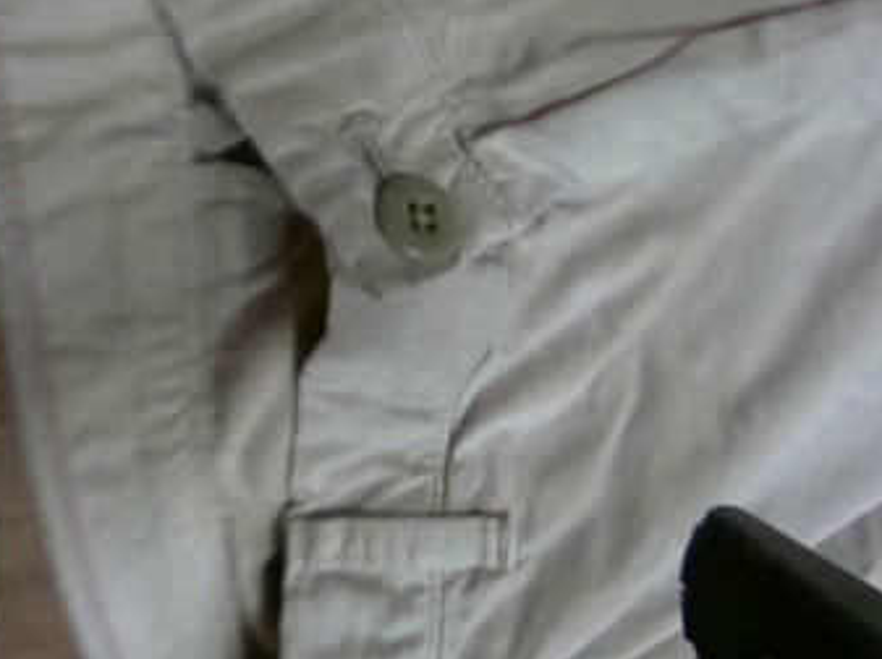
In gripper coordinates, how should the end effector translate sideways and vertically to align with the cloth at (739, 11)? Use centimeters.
right: 9.5 and up: 3.2
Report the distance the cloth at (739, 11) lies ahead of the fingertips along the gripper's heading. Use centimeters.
13.3
